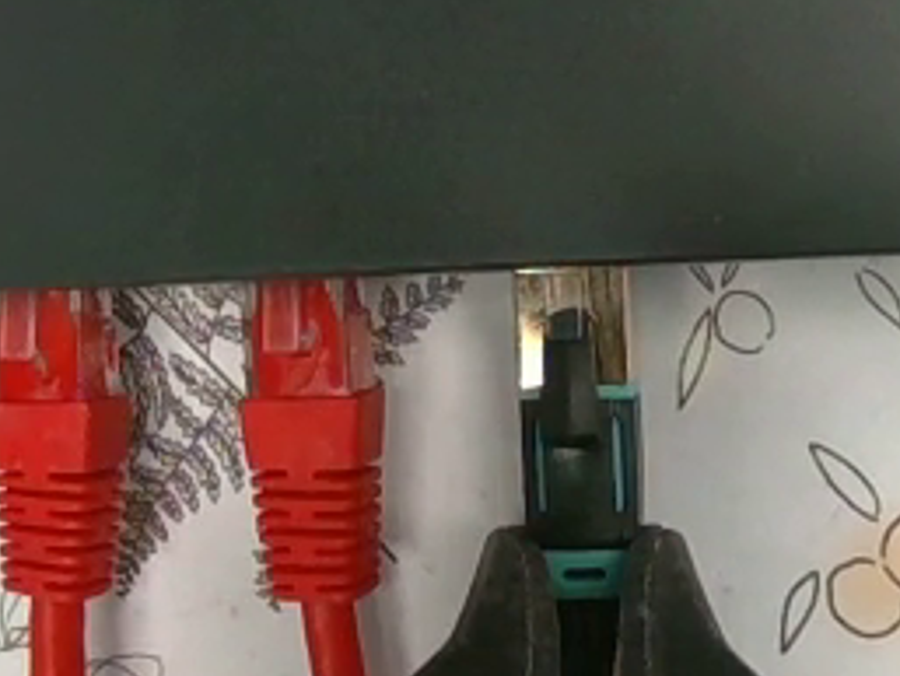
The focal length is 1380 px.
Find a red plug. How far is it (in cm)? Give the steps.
Position in the image: (309, 415)
Opposite edges: (257, 511), (379, 511)
Apparent size = 379 - 257 = 122 px
Actual size ≈ 1.3 cm
Distance = focal length · actual size / apparent size = 1380 · 1.3 / 122 = 14.7 cm
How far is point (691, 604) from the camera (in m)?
0.119
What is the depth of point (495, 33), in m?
0.130
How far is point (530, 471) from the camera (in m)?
0.140
